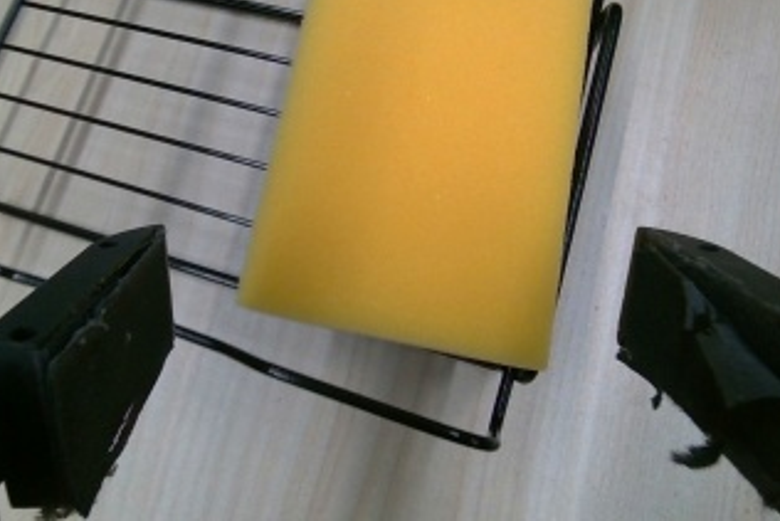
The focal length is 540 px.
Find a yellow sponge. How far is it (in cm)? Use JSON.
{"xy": [430, 139], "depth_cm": 12.9}
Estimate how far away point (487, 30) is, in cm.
13.3
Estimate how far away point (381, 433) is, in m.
0.175
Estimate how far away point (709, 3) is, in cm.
19.3
